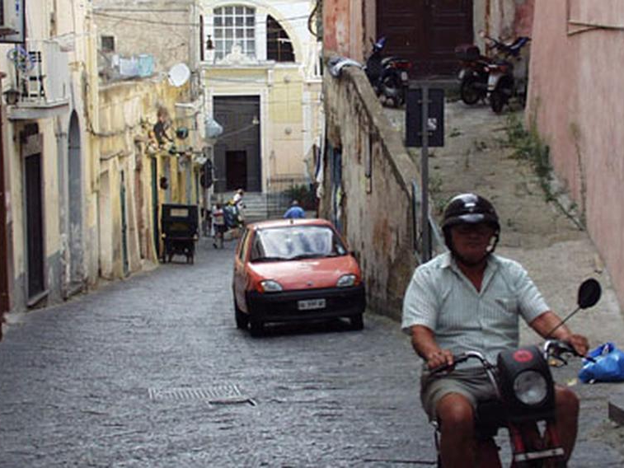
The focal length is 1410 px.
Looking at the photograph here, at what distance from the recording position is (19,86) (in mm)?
20860

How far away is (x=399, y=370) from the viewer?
13.8 meters

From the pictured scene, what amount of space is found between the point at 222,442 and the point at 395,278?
9.18 metres

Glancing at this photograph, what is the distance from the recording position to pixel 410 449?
9.52 m

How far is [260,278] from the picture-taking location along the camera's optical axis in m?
18.6

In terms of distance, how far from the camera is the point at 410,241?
1783 centimetres

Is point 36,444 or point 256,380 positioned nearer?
point 36,444

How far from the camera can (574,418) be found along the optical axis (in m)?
5.94

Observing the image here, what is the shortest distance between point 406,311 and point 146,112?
1384 inches

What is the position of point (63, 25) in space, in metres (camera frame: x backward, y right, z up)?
(-26.97, -4.76, 3.99)

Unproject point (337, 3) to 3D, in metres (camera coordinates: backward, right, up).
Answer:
(-30.35, 0.55, 4.96)

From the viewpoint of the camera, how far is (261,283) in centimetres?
1856

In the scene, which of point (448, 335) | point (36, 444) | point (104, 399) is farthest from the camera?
point (104, 399)

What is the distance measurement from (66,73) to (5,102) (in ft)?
14.6

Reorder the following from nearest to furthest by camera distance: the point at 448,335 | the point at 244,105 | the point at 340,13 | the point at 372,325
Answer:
the point at 448,335, the point at 372,325, the point at 340,13, the point at 244,105

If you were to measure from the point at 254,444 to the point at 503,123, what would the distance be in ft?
40.8

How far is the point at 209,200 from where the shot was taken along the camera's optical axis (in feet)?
200

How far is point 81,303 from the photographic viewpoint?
983 inches

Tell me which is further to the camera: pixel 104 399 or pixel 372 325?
pixel 372 325

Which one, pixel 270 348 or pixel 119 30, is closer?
pixel 270 348

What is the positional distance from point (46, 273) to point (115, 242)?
33.8 feet

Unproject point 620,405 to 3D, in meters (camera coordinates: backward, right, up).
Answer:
(-9.75, 2.13, -1.19)

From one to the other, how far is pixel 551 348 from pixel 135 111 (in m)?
33.3
